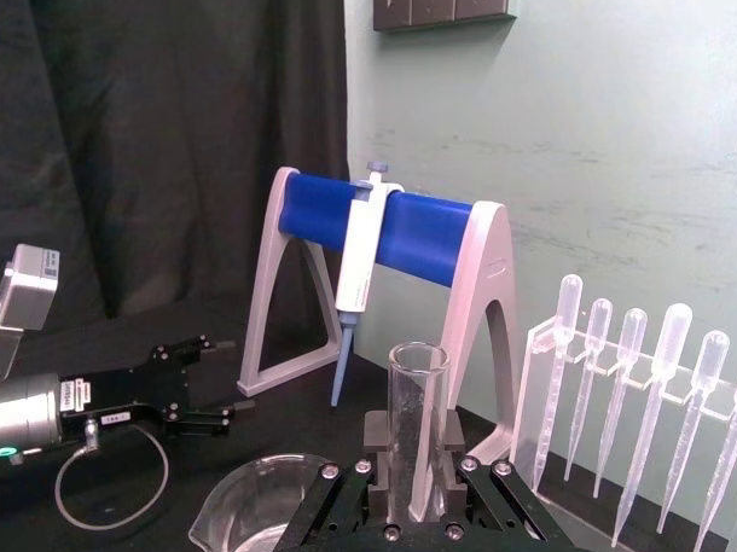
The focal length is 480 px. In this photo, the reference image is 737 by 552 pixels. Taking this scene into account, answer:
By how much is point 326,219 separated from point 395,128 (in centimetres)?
47.6

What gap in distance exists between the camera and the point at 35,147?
2.171 ft

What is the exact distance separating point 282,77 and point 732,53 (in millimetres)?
661

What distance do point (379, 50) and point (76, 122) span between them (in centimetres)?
52.7

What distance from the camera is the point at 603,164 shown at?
67.6 cm

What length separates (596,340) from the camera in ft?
1.102

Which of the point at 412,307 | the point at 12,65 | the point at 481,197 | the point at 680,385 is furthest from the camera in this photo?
the point at 412,307

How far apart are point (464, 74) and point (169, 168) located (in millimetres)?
517

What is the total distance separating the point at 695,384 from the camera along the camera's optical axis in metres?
0.294

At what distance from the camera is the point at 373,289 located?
109.4cm

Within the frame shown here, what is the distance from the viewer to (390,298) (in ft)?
3.510

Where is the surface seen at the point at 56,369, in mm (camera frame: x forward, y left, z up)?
(651, 427, -127)

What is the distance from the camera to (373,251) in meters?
0.439

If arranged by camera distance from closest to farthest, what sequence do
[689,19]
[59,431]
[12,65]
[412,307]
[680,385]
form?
[680,385] → [59,431] → [689,19] → [12,65] → [412,307]

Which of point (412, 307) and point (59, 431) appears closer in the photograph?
point (59, 431)

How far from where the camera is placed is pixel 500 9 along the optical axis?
2.223 feet

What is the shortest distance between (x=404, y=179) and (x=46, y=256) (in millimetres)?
711

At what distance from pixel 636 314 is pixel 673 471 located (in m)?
0.113

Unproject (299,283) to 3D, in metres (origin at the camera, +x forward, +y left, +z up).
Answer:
(1.029, 0.149, -0.015)

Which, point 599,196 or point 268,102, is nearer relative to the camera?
point 599,196

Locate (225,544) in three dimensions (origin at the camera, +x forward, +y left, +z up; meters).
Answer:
(0.298, 0.090, -0.169)

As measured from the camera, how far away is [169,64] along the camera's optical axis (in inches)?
29.64

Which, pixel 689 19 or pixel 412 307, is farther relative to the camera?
pixel 412 307
